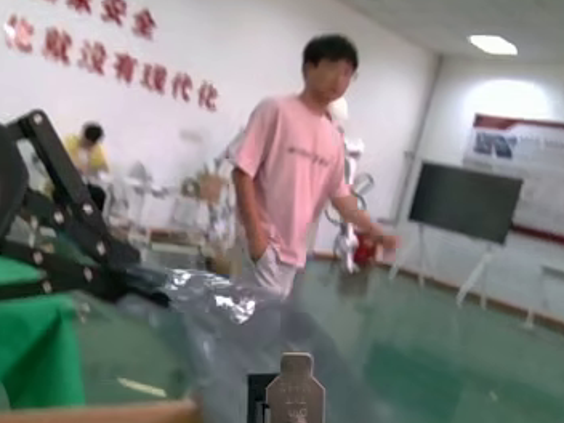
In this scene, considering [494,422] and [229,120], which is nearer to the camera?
[494,422]

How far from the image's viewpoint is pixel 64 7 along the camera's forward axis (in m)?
6.046

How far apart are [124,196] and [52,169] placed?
5855 mm

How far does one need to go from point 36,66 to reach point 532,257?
5.718 m

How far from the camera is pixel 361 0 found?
8089 mm

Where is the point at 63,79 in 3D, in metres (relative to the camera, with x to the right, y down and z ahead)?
(-2.124, -1.278, 6.129)

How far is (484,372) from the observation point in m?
4.688

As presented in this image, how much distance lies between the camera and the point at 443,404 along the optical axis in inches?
147.32

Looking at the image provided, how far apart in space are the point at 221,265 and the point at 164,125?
6.102ft

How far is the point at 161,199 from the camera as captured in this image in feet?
20.585

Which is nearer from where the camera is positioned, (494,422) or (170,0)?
(494,422)

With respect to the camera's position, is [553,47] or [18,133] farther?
[553,47]

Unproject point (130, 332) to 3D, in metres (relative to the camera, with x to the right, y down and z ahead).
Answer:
(-0.934, 0.746, 3.797)

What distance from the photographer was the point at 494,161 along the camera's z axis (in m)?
7.954

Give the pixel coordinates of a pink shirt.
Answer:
[295,183]

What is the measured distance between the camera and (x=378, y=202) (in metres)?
8.698

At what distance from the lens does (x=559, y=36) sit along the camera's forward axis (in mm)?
7323

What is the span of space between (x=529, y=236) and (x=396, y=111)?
8.338 feet
